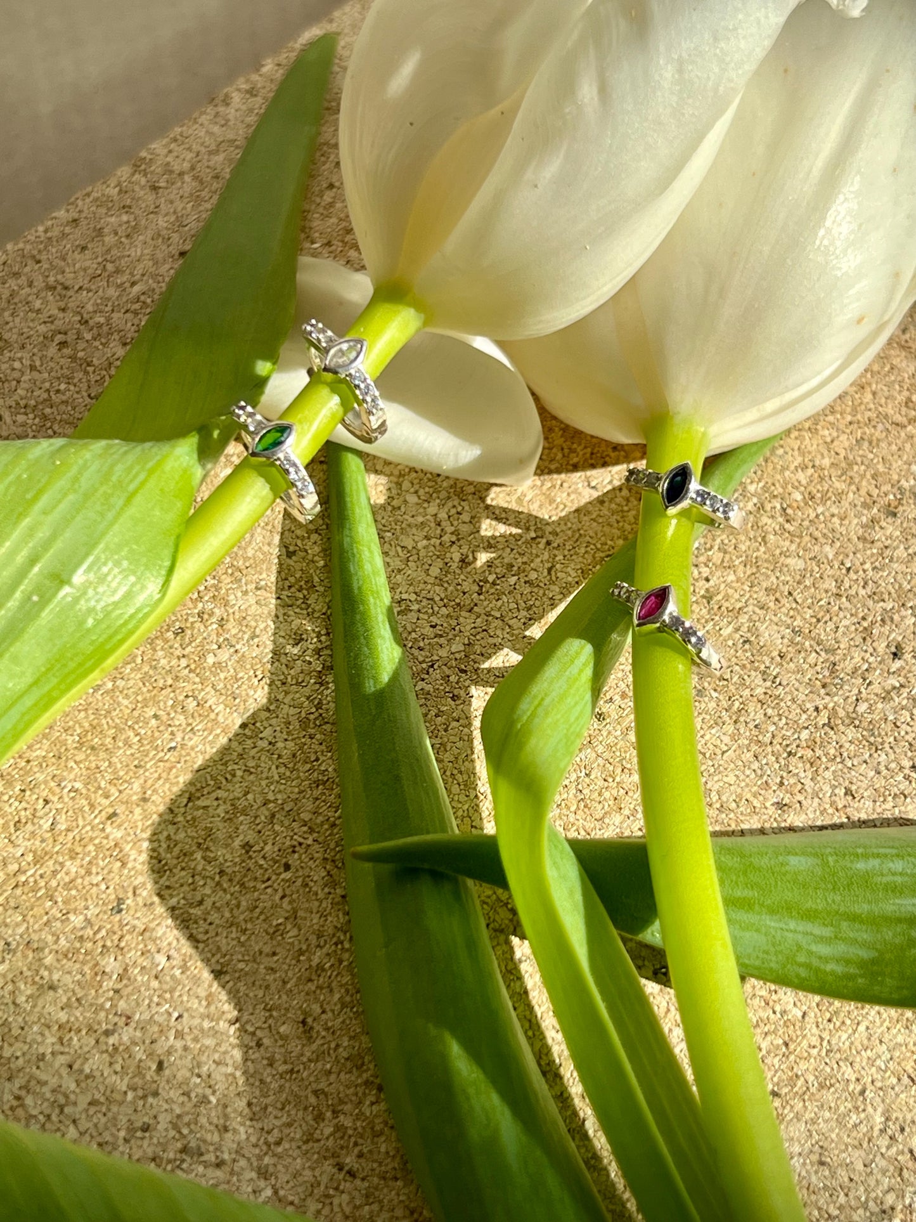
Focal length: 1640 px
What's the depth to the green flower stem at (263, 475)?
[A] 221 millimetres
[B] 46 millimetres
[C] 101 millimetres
[A]
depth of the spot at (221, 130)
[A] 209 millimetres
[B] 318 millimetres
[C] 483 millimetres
[B]
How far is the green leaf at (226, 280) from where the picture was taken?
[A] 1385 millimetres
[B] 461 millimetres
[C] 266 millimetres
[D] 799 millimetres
[C]
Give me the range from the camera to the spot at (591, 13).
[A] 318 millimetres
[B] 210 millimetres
[B]
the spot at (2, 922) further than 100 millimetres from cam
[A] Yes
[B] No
[A]
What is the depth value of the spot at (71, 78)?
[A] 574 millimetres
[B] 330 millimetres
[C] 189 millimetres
[B]
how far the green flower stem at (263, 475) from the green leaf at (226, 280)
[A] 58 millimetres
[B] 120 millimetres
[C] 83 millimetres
[A]
